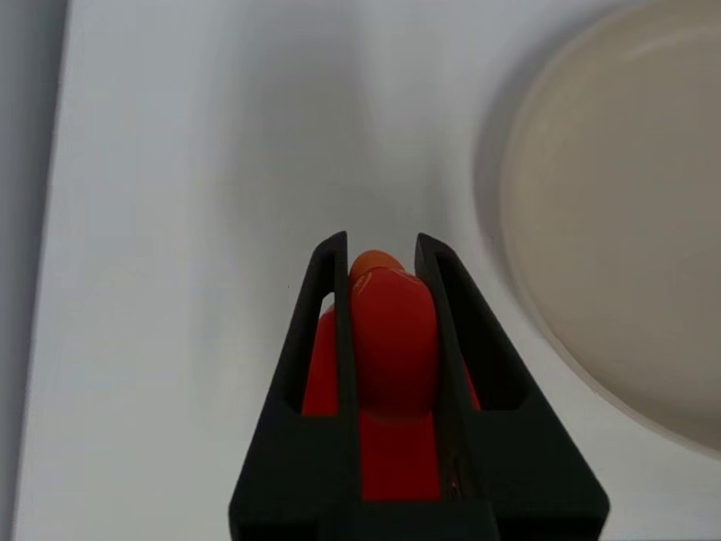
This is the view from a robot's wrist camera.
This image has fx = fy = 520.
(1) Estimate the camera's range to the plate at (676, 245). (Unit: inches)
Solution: around 10 inches
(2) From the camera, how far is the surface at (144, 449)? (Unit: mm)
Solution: around 253 millimeters
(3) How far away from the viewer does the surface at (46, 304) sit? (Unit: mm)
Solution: around 280 millimeters
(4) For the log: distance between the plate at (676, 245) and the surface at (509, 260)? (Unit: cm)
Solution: around 8 centimeters
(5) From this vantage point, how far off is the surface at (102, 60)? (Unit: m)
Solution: around 0.32 meters
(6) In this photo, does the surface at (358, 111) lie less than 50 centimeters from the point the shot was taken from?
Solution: yes
